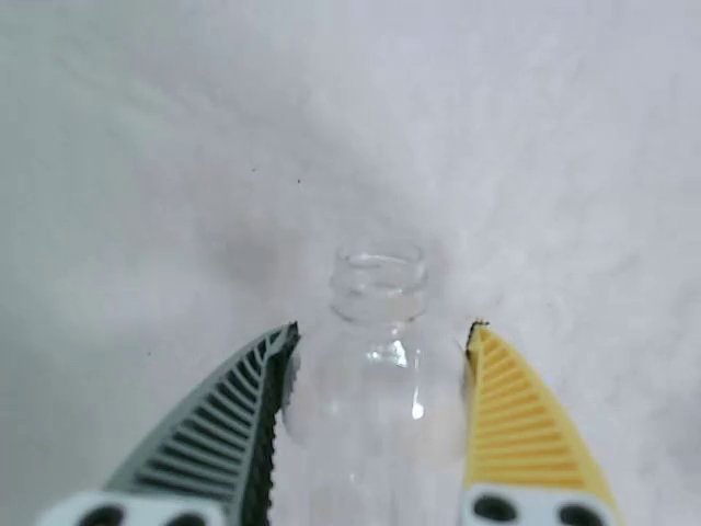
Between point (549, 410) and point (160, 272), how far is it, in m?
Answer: Approximately 0.105 meters.
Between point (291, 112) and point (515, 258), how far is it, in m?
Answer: Approximately 0.072 meters.
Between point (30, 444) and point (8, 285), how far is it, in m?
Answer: Approximately 0.049 meters.
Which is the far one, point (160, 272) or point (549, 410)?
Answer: Point (160, 272).
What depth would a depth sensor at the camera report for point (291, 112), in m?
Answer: Approximately 0.130 meters.
